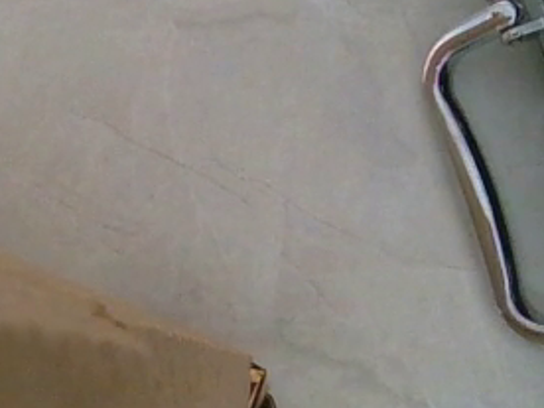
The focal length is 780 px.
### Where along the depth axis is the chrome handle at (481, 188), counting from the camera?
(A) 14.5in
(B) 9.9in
B

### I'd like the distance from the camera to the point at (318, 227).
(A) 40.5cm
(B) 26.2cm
B

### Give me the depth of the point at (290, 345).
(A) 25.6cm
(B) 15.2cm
A

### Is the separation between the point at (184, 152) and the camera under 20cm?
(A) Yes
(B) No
B

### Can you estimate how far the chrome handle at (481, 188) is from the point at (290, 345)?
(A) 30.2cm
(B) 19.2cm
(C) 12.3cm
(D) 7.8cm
D

